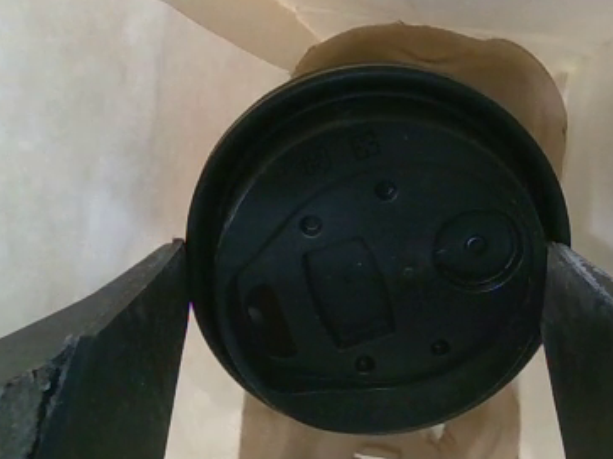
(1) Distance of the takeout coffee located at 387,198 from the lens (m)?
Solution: 0.138 m
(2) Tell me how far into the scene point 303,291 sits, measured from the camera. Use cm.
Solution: 14.4 cm
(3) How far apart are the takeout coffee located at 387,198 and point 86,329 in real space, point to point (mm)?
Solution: 65 mm
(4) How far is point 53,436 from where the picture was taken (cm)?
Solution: 8.9 cm
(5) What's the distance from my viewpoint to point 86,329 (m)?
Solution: 0.102 m
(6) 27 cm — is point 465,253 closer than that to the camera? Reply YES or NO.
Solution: YES
